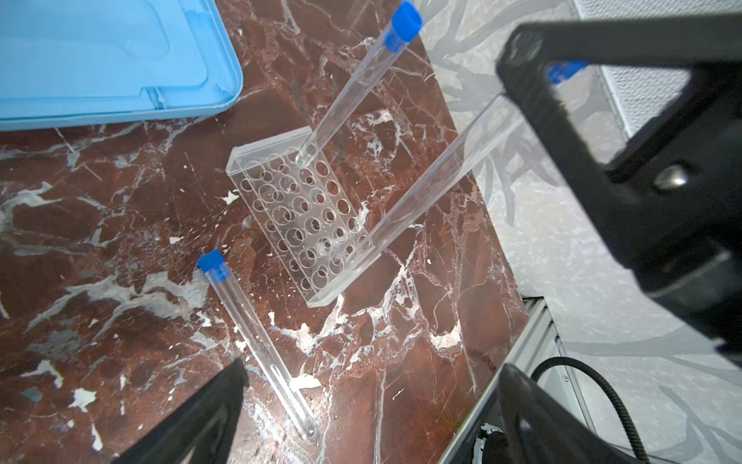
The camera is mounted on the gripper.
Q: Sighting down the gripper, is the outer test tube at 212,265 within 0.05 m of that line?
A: No.
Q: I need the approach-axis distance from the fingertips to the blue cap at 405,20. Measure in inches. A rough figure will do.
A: 4
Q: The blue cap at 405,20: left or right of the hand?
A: right
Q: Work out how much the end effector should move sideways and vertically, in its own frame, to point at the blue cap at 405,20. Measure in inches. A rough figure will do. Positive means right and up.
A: 1, 5
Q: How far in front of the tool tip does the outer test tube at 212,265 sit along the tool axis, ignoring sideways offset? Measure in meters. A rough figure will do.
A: 0.10
